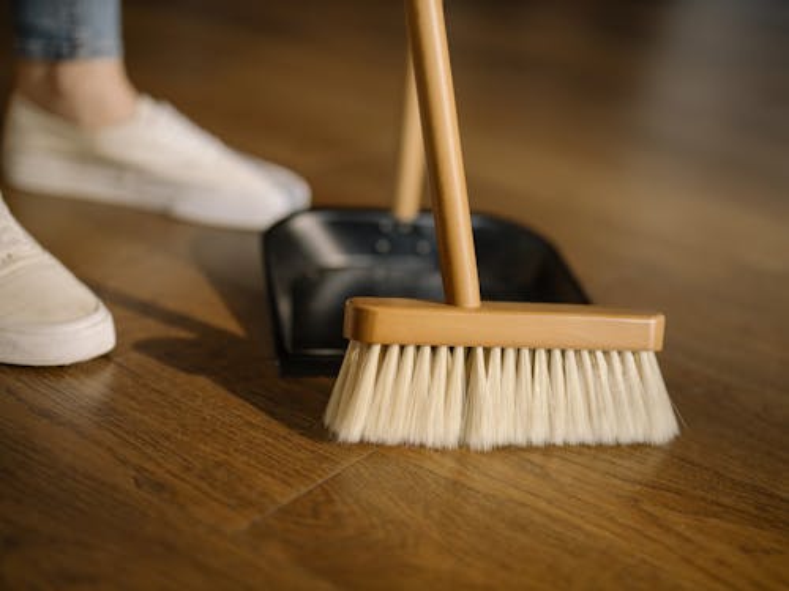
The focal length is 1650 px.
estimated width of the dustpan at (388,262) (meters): 0.3
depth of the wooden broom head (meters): 1.2
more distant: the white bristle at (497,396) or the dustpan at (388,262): dustpan
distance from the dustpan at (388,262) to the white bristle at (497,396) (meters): 0.4
